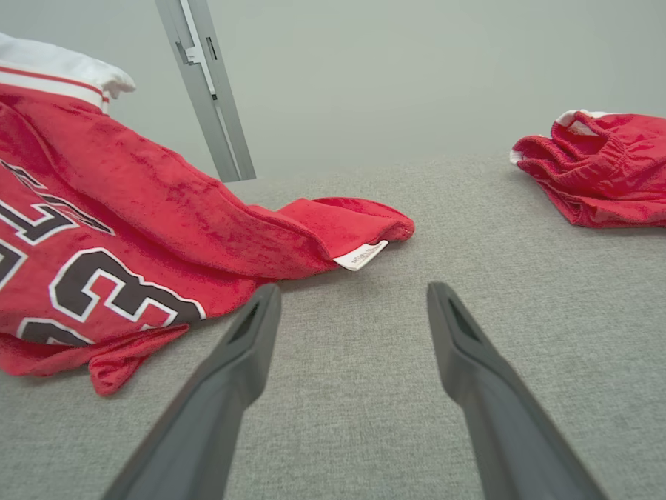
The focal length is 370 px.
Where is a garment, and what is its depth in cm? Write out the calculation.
Pixel: (75, 243)
Edges: (19, 374), (140, 136)
Apparent size = sqrt((140 - 19)^2 + (374 - 136)^2) = 267 px
Real size ≈ 15.3 cm
Depth = focal length * real size / apparent size = 370 * 15.3 / 267 = 21.2 cm
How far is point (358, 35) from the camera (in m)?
0.619
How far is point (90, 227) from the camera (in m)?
0.214
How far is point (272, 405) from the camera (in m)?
0.187
